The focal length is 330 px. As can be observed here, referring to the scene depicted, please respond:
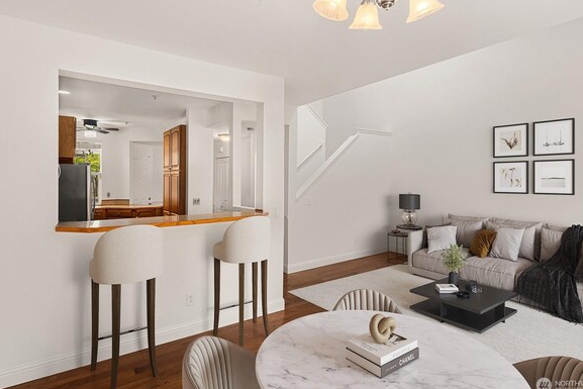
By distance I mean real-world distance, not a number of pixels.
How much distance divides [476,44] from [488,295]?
95.6 inches

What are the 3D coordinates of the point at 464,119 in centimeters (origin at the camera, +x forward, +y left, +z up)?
(540, -279, 121)

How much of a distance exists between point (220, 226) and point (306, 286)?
1813 millimetres

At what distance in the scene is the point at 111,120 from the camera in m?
5.95

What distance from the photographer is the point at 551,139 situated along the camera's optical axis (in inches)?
175

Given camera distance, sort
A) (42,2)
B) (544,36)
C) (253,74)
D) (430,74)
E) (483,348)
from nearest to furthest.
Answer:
(483,348) < (42,2) < (253,74) < (544,36) < (430,74)

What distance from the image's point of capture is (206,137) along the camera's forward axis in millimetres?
5019

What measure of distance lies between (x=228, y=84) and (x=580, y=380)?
10.3ft

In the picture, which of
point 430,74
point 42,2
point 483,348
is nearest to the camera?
point 483,348

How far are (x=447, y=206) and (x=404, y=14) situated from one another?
166 inches

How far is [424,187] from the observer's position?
238 inches

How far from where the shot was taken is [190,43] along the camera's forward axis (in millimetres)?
2686

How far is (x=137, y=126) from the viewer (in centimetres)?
664

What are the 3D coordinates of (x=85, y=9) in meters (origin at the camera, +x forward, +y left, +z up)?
(2.14, 1.34, 1.21)

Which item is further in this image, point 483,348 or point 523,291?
point 523,291

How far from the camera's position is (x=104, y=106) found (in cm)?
482

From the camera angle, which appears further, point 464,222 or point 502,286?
point 464,222

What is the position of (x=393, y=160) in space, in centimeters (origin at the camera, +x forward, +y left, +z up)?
(656, -200, 68)

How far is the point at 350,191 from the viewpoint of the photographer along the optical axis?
599 cm

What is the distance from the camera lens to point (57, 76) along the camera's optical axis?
7.99ft

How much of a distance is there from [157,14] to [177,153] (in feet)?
10.3

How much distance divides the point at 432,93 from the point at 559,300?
3.69 meters

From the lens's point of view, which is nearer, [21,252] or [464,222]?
[21,252]
